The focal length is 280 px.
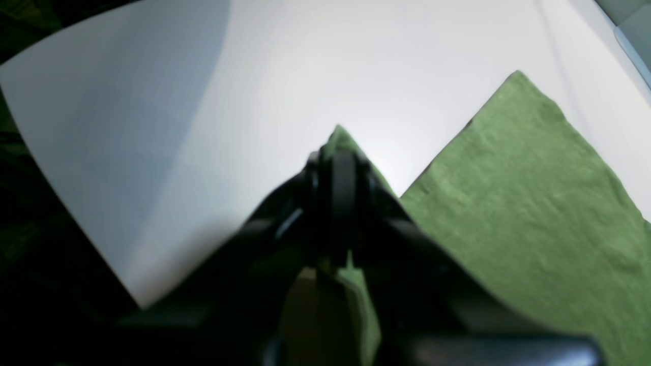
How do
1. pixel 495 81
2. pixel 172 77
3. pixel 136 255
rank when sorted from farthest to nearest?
pixel 495 81
pixel 172 77
pixel 136 255

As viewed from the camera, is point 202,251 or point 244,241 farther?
point 202,251

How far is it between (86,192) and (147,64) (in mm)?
106

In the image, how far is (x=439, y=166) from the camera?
0.248m

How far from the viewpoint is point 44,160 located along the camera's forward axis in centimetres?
16.9

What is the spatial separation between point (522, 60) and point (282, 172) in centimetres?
33.8

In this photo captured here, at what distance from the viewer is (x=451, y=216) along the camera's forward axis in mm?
235

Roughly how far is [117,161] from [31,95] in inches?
2.93

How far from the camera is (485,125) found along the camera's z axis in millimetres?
283

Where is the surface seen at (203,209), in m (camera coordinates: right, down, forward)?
(-0.085, 0.016, 0.184)

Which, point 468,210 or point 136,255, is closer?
point 136,255

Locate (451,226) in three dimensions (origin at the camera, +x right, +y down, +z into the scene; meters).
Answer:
(0.101, 0.035, 0.232)

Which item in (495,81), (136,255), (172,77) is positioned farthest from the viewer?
(495,81)

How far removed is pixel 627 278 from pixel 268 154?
1.185 feet

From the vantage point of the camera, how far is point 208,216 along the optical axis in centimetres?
18.3

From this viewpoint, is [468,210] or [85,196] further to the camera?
[468,210]

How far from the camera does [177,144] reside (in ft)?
0.638

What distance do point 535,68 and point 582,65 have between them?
4.15 inches

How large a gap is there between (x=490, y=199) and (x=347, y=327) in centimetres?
17.3

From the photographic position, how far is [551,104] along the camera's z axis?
1.046 ft

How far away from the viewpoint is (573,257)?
0.255m

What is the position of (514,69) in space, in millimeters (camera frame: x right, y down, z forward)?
(221, -139, 330)

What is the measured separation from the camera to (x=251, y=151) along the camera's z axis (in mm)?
207
